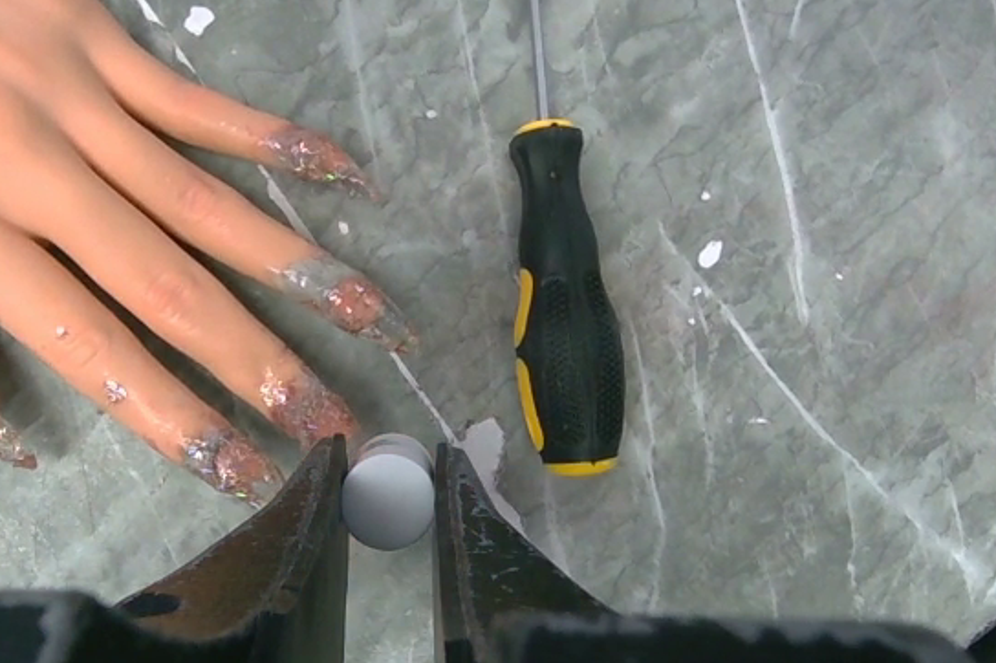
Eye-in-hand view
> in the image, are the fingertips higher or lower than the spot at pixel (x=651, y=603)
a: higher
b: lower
a: higher
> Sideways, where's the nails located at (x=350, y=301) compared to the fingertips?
left: 0.5 in
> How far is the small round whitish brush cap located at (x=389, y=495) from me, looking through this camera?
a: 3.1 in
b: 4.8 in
b: 4.8 in
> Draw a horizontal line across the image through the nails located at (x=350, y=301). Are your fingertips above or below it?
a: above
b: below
b: below
